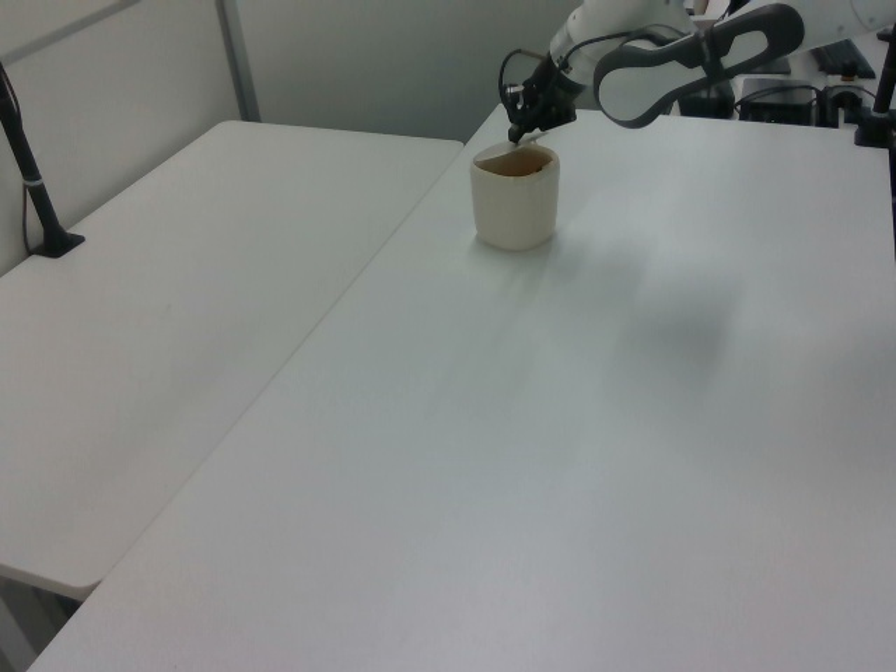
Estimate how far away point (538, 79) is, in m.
1.219
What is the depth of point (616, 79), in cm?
103.7
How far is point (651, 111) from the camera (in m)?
1.045
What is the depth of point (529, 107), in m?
1.273
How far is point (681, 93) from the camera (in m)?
1.016
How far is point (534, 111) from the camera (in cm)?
127.3
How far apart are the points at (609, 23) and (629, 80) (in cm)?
10.9
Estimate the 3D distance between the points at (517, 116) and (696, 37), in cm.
36.1
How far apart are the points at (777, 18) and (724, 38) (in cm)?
5.8
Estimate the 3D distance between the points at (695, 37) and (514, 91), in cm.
32.8
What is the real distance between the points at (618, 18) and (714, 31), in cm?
15.6
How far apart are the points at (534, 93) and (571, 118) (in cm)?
8.5
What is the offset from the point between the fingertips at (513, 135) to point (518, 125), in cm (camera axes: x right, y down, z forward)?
0.6, -0.7, -3.4
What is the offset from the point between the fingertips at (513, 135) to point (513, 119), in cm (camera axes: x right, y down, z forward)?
-0.4, -1.0, -5.7
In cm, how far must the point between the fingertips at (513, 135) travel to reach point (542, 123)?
5.8
